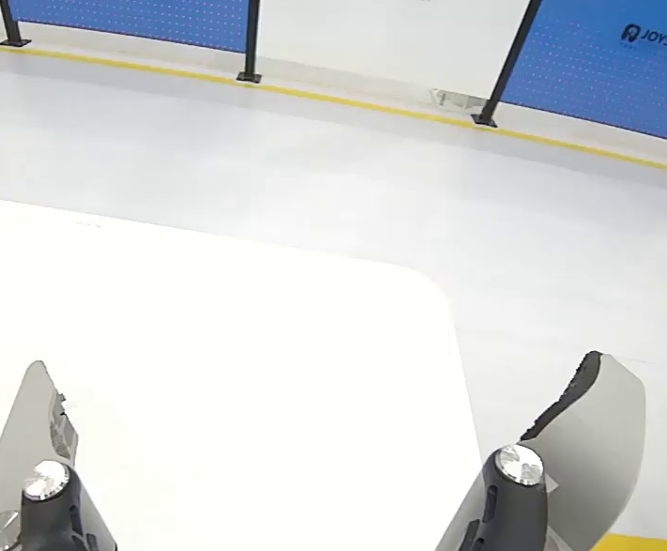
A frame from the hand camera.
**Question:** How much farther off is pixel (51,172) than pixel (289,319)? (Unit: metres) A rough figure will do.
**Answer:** ~1.3 m

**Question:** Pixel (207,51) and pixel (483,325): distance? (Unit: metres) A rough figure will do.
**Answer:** ~2.3 m

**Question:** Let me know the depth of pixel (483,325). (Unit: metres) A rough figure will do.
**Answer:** ~1.5 m

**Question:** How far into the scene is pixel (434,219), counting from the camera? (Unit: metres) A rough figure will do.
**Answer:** ~2.0 m

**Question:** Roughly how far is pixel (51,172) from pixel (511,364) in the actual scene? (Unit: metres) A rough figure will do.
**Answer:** ~1.8 m

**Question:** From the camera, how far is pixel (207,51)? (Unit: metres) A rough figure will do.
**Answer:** ~2.7 m

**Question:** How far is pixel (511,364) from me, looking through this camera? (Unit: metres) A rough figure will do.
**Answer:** ~1.4 m

